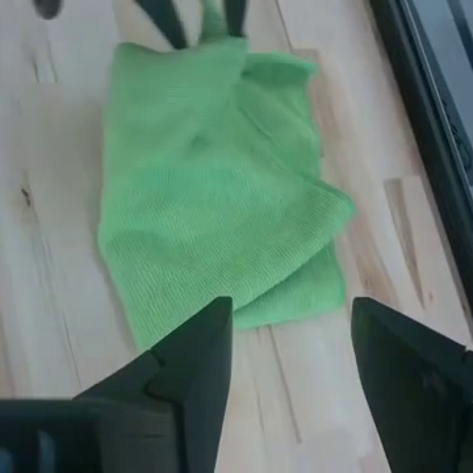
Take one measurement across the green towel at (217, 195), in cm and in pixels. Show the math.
Physical size ~ 16.5 cm
Opposite edges: (176, 51), (254, 326)
Apparent size = sqrt((254 - 176)**2 + (326 - 51)**2) = 286 px
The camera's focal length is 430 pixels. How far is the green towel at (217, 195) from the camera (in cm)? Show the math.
Distance from the camera = focal length * physical size / apparent size = 430 * 16.5 / 286 = 24.8 cm
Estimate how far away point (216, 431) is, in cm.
8.3
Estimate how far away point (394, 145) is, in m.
0.351
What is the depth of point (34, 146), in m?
0.247
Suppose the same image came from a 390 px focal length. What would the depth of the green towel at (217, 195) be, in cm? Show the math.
Distance from the camera = focal length * physical size / apparent size = 390 * 16.5 / 286 = 22.5 cm
